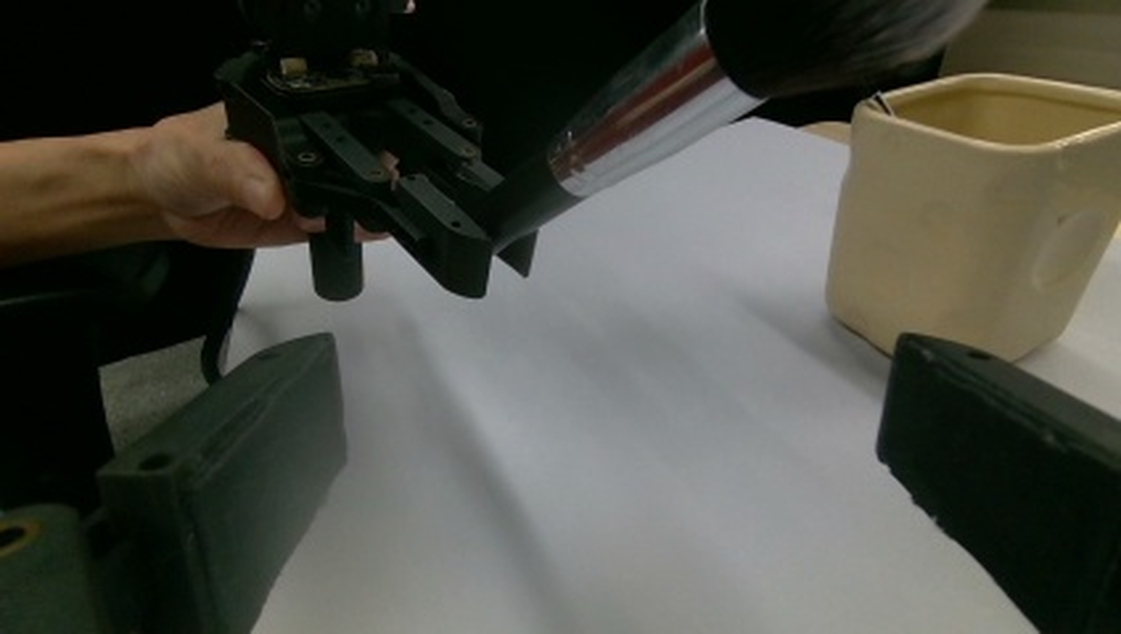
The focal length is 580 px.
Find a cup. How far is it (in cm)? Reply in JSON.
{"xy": [979, 204], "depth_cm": 20.3}
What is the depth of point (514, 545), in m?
0.212
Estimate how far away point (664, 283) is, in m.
0.347
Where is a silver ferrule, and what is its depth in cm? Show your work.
Pixel: (670, 99)
Endpoints: (618, 74), (666, 153)
Size in the image = sqrt((666 - 618)^2 + (153 - 74)^2) = 92 px
Physical size ≈ 1.8 cm
Distance from the camera = focal length * physical size / size in the image = 580 * 1.8 / 92 = 11.3 cm
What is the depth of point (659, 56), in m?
0.105
